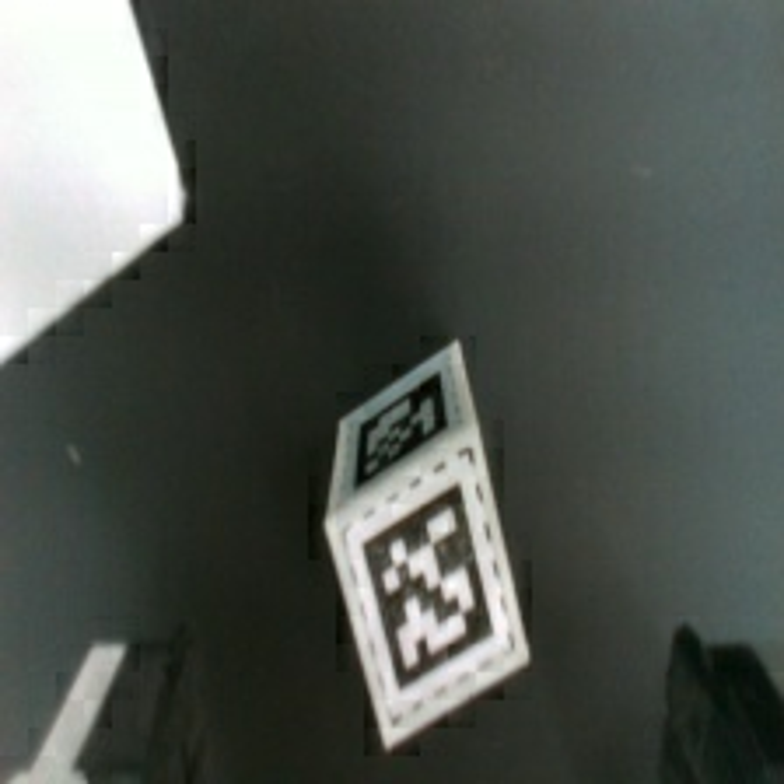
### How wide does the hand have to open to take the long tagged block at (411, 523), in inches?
1.2

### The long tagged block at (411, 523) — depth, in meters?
0.104

